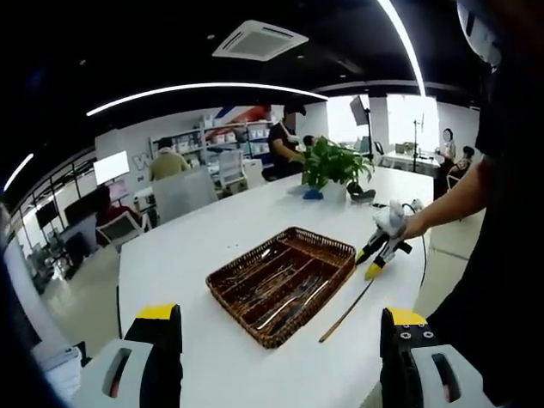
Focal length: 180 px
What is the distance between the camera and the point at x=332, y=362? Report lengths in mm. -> 221 millimeters
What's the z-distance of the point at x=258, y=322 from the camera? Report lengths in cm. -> 33.6 centimeters
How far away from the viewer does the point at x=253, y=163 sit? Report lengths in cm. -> 331.3 centimeters
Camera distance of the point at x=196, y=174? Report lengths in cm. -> 124.6 centimeters
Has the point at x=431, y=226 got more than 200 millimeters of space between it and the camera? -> yes
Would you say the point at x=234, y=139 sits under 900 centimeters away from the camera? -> yes
